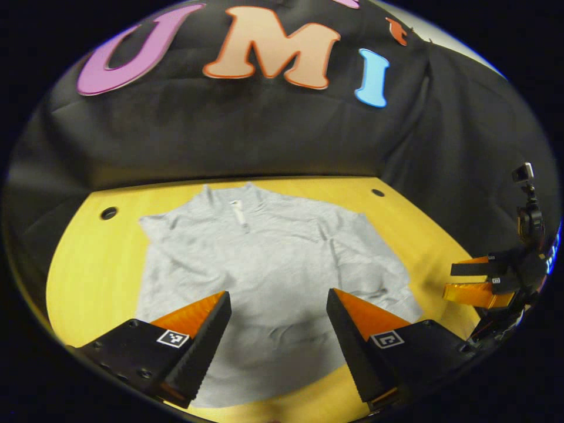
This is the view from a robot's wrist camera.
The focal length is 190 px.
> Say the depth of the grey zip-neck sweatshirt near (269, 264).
0.298 m.
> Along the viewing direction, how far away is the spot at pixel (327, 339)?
0.177 m.
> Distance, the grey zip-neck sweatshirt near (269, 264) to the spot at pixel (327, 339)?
0.164 m.
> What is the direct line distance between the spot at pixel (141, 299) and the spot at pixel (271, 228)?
0.276 m.
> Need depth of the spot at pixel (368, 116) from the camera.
0.507 m.
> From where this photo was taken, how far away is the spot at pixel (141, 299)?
0.167 m.
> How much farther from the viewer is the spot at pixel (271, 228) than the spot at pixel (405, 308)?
0.155 m.
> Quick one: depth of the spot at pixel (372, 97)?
0.469 m.
